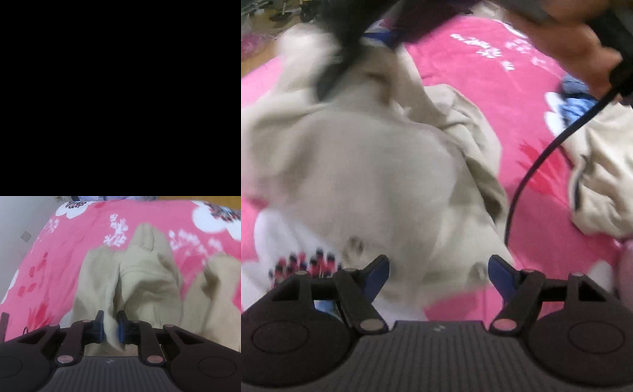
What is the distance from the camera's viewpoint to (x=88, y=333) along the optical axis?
0.087 metres

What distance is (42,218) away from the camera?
1159mm

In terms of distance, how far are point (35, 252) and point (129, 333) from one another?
1.946ft

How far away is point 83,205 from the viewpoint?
529mm

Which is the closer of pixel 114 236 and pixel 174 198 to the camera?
pixel 114 236

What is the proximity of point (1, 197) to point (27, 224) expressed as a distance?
378mm

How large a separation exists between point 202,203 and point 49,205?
54.32 inches

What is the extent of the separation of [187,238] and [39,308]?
443 mm

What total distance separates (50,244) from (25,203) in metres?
0.932

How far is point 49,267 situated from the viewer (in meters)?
0.457

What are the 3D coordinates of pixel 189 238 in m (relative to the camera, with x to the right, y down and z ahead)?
(0.159, -0.121, 0.303)

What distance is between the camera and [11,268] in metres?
1.066

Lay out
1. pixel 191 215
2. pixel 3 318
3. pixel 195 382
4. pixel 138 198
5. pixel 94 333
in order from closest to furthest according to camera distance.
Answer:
pixel 195 382, pixel 94 333, pixel 191 215, pixel 3 318, pixel 138 198

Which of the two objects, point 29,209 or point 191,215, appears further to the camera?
point 29,209

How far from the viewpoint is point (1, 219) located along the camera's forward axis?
2.724 ft

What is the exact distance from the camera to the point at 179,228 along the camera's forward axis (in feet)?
1.053

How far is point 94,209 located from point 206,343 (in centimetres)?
54.0

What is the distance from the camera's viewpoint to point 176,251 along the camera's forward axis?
1.002ft

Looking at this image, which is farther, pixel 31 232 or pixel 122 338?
pixel 31 232

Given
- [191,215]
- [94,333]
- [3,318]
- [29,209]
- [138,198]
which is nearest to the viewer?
[94,333]

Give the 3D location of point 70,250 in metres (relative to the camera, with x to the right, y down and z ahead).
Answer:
(-0.158, -0.134, 0.441)

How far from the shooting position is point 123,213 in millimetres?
406

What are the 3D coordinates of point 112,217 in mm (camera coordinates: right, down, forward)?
(-22, -232, 417)
